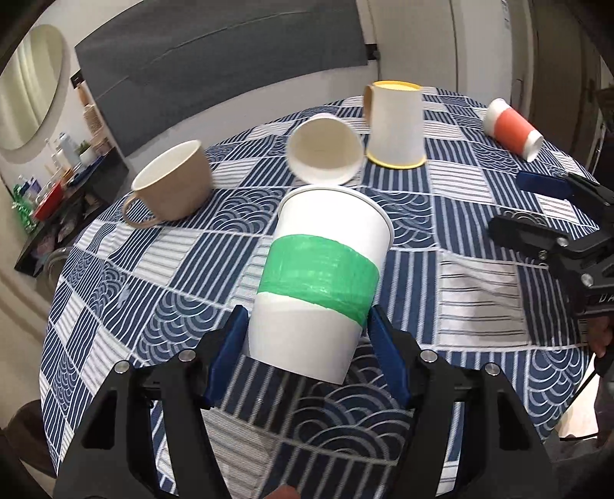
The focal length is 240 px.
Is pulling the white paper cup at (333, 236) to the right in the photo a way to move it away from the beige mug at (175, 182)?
Yes.

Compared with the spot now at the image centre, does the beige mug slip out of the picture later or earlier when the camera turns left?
Later.

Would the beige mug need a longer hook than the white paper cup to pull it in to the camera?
Yes.

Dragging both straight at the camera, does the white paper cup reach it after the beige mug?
No.

